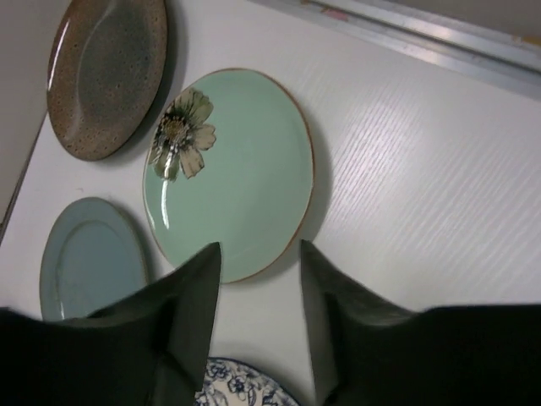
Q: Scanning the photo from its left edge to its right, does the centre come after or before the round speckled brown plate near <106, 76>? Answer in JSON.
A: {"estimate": "after"}
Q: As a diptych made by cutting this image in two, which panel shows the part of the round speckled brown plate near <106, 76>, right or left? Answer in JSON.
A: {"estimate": "left"}
